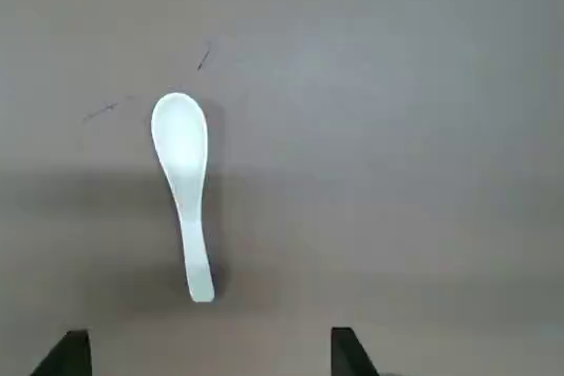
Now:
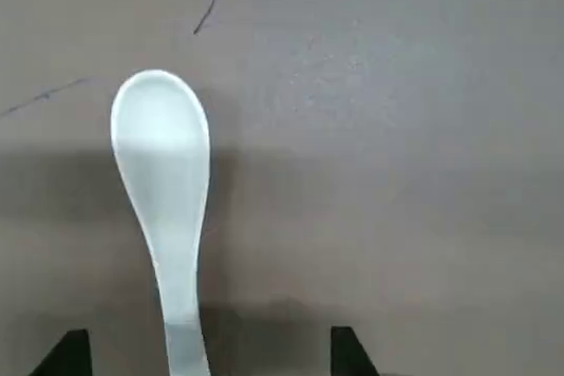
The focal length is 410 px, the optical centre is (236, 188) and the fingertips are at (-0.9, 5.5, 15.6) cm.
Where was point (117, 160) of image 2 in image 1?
[160, 160]
